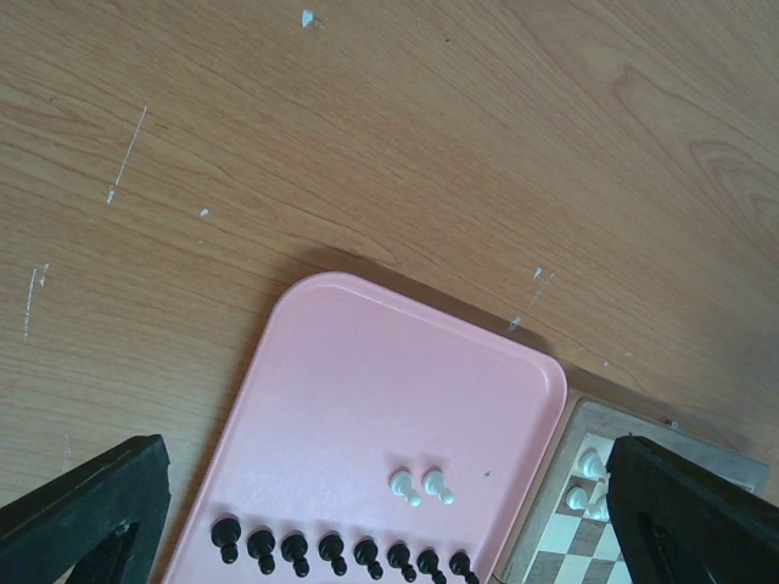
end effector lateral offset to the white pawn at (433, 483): Right 3 cm.
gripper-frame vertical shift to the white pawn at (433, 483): Down 17 cm.
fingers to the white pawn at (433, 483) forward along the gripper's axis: 16 cm.
